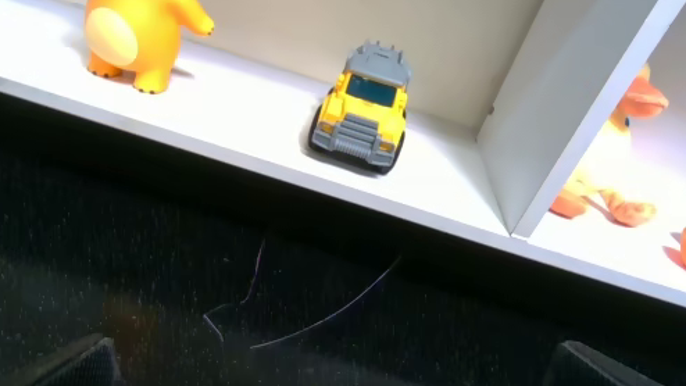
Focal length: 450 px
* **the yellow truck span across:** 2.1 in.
